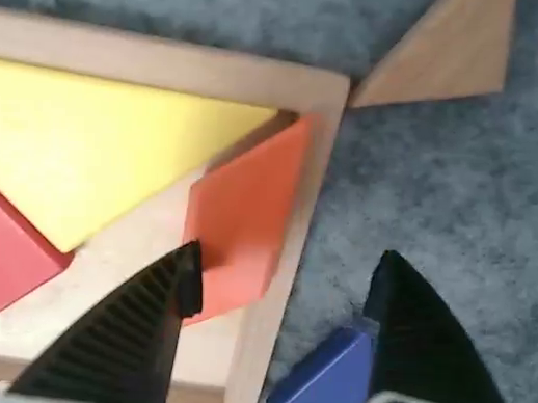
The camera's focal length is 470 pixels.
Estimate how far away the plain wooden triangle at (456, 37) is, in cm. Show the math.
Actual span ≈ 2.3 cm
Edges: (427, 11), (504, 81)
Span in the image = sqrt((504 - 427)^2 + (81 - 11)^2) = 104 px
Depth = focal length * actual span / span in the image = 470 * 2.3 / 104 = 10.4 cm
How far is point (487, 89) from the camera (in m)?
0.105
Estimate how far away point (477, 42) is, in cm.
10.1
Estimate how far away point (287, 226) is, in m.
0.120
